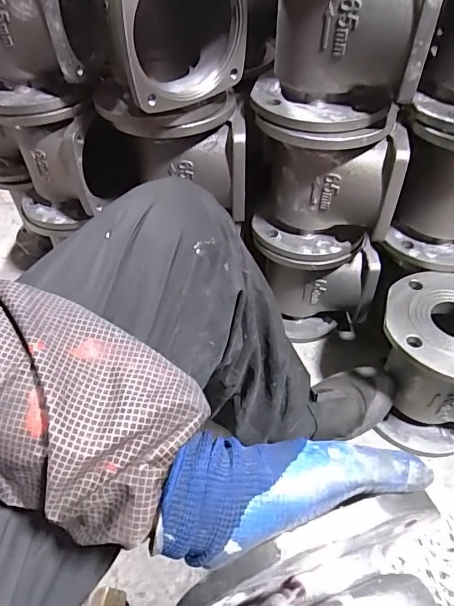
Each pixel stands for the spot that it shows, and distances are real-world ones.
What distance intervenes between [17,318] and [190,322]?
4.81 inches

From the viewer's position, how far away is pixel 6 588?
274 millimetres

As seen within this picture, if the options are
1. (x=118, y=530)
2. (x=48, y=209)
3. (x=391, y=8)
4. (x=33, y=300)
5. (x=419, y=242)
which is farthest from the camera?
(x=48, y=209)

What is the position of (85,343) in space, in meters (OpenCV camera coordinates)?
(-0.084, 0.024, 0.265)

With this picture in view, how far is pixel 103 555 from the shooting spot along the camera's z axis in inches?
12.84

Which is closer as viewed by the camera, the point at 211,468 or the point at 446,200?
the point at 211,468

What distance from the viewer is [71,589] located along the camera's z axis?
1.036 feet

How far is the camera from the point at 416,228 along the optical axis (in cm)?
64.3

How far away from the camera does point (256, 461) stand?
0.793ft

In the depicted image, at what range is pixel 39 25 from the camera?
0.478 meters

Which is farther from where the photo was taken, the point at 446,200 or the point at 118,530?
the point at 446,200

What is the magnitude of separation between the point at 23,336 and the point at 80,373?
3.8cm

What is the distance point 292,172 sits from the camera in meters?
0.603

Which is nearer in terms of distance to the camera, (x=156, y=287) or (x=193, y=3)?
(x=156, y=287)

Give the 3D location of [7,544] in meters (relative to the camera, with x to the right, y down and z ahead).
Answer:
(-0.132, 0.145, 0.273)

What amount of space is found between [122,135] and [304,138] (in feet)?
0.824

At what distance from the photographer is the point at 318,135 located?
0.506 meters

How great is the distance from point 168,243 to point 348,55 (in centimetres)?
32.3

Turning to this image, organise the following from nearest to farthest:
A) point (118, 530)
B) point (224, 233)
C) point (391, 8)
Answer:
point (118, 530) < point (224, 233) < point (391, 8)

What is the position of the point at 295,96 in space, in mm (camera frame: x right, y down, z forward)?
(81, -245, 521)

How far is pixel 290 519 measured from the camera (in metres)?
0.236

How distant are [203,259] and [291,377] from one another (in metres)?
0.247

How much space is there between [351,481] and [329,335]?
57.8cm
